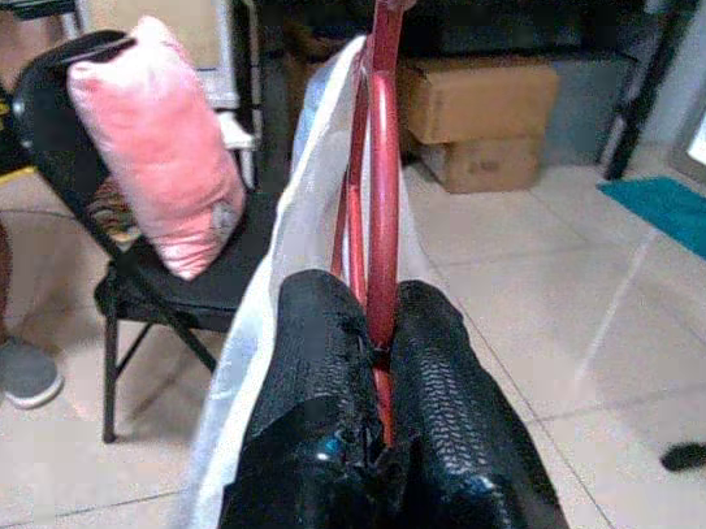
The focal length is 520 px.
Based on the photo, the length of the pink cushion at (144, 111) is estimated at 33.8 cm.
